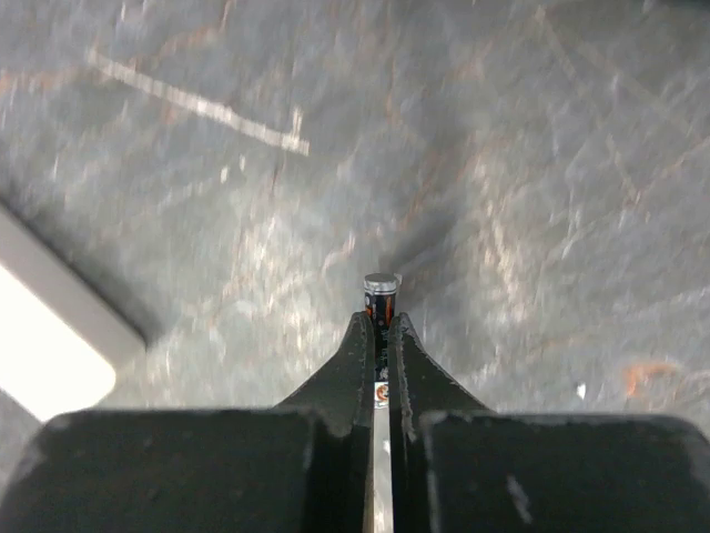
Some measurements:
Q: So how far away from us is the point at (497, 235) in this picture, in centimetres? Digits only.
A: 15
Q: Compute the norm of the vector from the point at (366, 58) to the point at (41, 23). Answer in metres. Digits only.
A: 0.09
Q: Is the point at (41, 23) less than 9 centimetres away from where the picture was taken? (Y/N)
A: N
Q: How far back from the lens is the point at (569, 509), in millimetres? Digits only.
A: 29
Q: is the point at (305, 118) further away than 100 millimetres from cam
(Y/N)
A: Y
